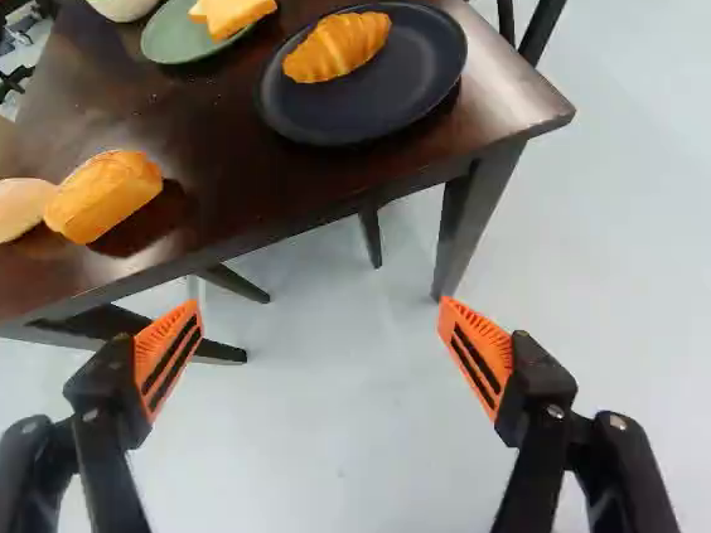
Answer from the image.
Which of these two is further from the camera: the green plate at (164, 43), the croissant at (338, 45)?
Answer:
The green plate.
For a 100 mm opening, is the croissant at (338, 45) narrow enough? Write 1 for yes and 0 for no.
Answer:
1
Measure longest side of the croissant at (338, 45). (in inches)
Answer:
4.7 in.
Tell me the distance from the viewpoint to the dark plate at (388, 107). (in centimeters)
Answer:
33.3 cm.
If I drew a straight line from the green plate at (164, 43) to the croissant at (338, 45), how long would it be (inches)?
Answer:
14.5 in.
